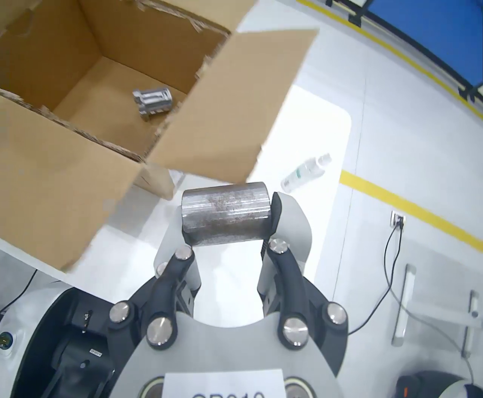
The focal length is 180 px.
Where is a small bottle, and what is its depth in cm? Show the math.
Pixel: (306, 172)
Opposite edges: (301, 164), (311, 181)
Size in pixels = sqrt((311 - 301)**2 + (181 - 164)**2) = 20 px
Actual size ~ 3.3 cm
Depth = focal length * actual size / size in pixels = 180 * 3.3 / 20 = 29.7 cm
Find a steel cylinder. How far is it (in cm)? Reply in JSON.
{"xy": [225, 207], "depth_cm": 10.8}
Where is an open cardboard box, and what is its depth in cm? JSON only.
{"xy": [56, 176], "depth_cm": 17.1}
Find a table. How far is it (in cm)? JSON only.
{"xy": [328, 123], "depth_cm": 45.0}
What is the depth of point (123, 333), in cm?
6.5
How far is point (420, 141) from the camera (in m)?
1.343
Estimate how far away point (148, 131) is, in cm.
36.3
